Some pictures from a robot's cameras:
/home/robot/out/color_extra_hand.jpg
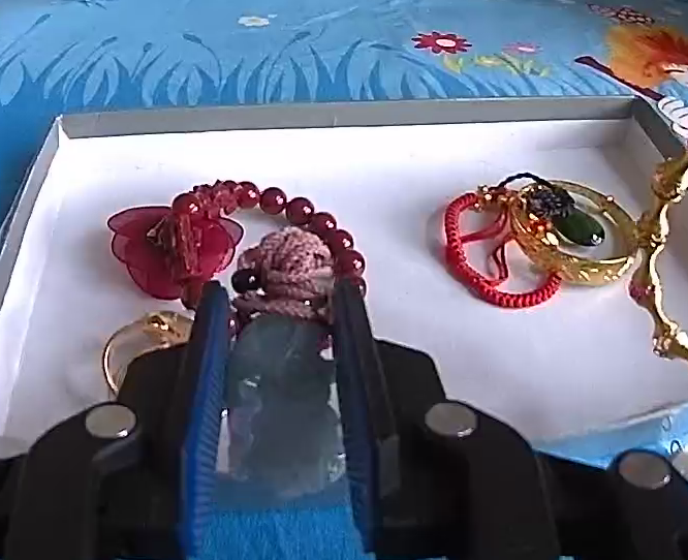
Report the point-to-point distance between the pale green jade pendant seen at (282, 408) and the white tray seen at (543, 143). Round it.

23 centimeters

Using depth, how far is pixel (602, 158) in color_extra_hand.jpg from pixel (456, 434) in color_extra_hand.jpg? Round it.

26 centimeters

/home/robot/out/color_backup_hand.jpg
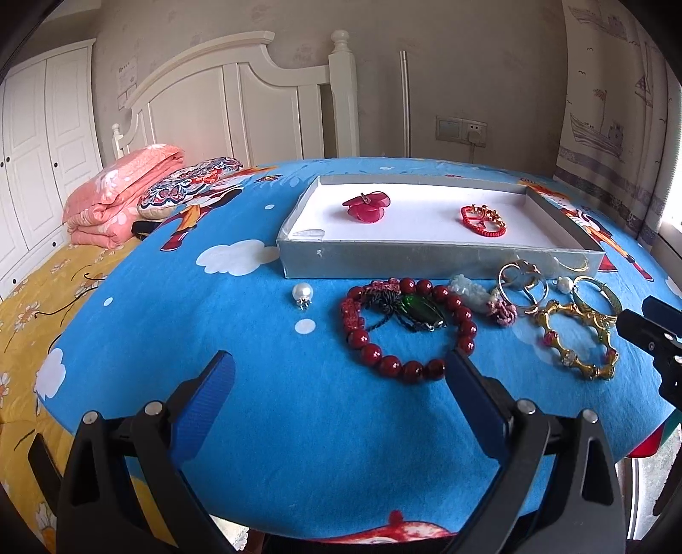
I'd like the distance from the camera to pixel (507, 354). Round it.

13 centimeters

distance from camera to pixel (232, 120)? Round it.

84 centimeters

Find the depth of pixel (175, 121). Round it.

89 centimeters

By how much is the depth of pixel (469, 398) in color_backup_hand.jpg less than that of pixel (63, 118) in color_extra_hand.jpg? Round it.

17 centimeters

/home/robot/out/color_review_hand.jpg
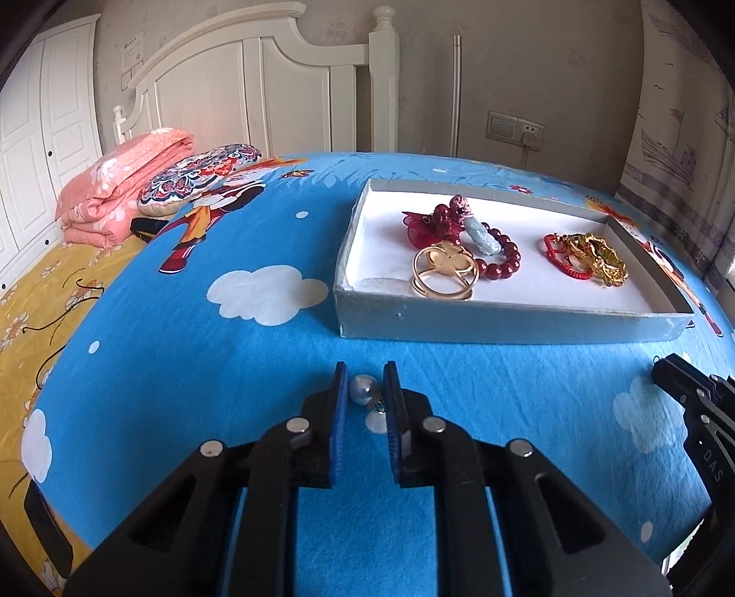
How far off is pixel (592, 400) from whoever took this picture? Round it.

11 centimeters

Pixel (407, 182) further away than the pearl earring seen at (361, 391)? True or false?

True

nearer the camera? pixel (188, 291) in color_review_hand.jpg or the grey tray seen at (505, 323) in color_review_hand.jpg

The grey tray seen at (505, 323) in color_review_hand.jpg

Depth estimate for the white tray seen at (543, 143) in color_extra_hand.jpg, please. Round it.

30 centimeters

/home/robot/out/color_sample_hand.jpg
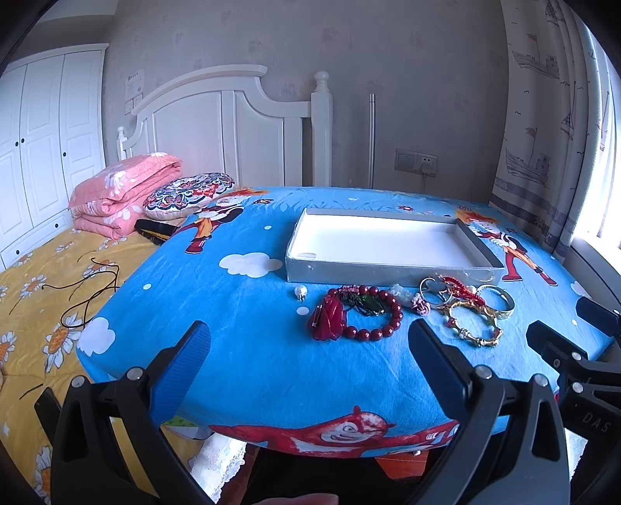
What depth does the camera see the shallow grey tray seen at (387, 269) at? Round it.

26 centimeters

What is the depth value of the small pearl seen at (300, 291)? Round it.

26 centimeters

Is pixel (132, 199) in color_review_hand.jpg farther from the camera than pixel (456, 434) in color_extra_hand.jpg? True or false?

True

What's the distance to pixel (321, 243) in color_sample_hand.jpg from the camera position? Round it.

36 centimeters

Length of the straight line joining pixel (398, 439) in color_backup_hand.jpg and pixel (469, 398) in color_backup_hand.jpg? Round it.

4 centimeters

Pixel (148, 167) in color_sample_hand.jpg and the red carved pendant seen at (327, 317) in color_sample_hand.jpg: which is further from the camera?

Pixel (148, 167) in color_sample_hand.jpg

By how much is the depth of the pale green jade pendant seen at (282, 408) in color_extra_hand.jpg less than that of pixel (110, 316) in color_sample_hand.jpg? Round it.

9 centimeters

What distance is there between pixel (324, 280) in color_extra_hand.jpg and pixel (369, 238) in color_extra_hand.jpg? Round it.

14 centimeters

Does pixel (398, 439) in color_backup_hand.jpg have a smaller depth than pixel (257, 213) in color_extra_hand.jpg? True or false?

True

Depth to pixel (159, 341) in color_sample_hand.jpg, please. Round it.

20 centimeters

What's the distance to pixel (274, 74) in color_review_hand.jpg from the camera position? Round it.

65 centimeters

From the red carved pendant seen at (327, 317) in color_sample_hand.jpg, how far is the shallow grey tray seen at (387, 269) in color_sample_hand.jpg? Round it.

10 centimeters

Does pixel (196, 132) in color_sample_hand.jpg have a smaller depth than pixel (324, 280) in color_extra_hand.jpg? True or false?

False

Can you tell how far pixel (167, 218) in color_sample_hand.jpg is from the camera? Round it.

69 centimeters

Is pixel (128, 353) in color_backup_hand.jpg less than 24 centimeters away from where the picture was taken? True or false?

True

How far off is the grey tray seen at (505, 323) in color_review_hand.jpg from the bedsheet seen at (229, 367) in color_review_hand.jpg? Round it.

15 centimeters

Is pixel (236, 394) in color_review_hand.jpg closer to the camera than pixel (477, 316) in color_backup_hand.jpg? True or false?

True

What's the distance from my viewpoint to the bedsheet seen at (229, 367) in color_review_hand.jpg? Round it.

14 centimeters

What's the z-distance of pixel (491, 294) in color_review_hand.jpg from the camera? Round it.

17 centimeters

